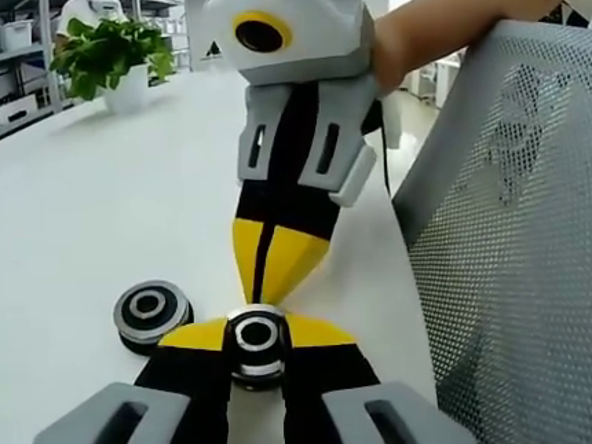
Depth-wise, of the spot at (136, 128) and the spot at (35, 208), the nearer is the spot at (35, 208).
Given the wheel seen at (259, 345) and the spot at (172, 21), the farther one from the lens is the spot at (172, 21).
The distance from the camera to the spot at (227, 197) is 26.7 centimeters.
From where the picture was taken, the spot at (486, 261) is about 15.3 centimeters away.
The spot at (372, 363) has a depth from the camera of 13.1 centimeters.
